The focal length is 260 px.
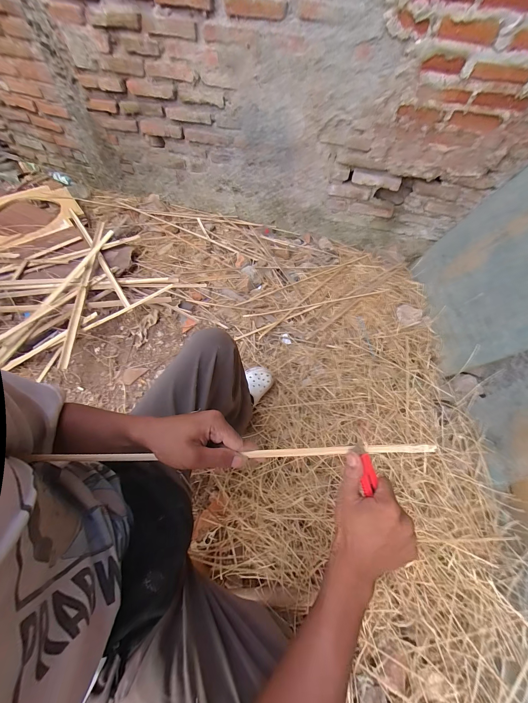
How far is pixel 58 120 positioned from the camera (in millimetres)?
1377

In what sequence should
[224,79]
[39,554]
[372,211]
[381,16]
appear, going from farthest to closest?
1. [372,211]
2. [224,79]
3. [381,16]
4. [39,554]

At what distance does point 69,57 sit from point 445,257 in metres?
1.922

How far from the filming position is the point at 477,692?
0.549 metres

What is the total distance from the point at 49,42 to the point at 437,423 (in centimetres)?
224.6

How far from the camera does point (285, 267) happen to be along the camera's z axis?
1290 mm

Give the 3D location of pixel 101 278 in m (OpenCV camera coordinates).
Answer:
(-0.685, -0.309, 1.093)

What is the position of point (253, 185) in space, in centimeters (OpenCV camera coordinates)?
(-5.6, -85.7, 133.7)

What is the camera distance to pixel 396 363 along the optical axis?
3.418ft

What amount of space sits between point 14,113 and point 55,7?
0.747 meters

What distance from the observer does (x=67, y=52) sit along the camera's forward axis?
3.735 ft

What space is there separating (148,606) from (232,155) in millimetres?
1586

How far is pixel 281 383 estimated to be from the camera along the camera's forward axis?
98.1cm

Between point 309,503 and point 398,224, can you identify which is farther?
point 398,224

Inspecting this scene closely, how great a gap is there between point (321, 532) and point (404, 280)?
3.745 ft

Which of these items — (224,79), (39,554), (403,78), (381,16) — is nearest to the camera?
(39,554)

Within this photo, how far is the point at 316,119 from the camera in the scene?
1.071 m

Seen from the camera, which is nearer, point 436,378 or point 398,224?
point 436,378

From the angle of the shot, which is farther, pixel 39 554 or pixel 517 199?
pixel 517 199

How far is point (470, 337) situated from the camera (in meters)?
0.967

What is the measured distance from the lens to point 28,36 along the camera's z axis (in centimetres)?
116.5

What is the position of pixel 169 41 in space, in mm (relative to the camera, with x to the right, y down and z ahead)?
(-371, -1222, 1021)

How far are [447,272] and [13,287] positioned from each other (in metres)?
1.839
